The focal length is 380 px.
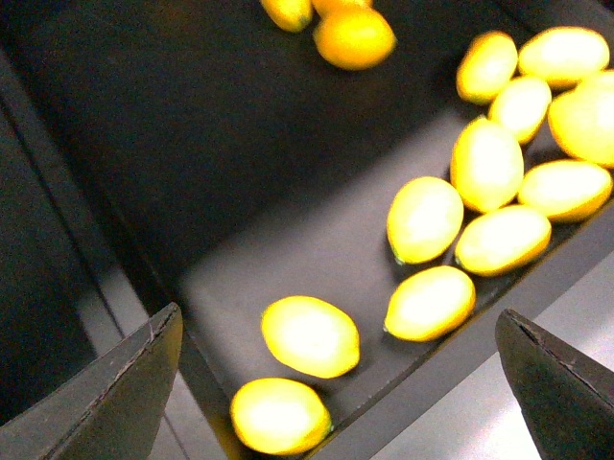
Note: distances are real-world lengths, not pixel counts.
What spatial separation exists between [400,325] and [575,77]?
31.0cm

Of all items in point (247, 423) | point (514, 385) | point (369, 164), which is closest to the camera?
point (514, 385)

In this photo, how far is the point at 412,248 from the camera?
33.6 centimetres

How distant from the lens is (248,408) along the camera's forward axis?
1.004 feet

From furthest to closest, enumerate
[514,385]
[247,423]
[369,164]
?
[369,164] → [247,423] → [514,385]

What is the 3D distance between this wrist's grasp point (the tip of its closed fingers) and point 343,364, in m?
0.230

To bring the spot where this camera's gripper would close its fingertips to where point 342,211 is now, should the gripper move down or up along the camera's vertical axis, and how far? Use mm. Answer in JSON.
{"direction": "up", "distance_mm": 47}

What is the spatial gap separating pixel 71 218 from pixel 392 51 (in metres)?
0.415

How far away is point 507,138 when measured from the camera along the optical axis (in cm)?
35.0

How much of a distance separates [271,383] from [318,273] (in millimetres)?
116

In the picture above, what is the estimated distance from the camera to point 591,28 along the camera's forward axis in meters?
0.396

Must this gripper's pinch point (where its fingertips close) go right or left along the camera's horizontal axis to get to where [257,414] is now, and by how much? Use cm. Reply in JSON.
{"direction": "left", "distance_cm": 4.7}

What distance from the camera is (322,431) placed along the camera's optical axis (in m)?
0.302

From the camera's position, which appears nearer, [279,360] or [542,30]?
[279,360]

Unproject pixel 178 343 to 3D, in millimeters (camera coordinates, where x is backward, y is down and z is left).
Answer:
(-99, 28, 33)

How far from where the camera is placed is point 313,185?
16.62 inches

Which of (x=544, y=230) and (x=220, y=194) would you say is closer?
(x=544, y=230)

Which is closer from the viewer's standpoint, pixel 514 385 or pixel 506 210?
pixel 514 385

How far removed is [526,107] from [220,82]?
0.357 metres

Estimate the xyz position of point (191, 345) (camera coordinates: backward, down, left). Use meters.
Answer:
(-0.368, 0.107, 0.112)

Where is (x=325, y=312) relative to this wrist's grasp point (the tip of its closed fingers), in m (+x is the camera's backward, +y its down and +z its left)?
(-0.219, 0.043, -0.008)

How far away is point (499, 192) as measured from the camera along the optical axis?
34.2cm

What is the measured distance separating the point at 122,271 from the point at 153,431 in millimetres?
310

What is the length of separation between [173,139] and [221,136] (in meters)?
0.064

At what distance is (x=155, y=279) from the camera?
406 mm

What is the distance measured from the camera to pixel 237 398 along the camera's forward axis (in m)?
0.320

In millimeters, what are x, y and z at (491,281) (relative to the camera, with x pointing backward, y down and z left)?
(-357, 44, -173)
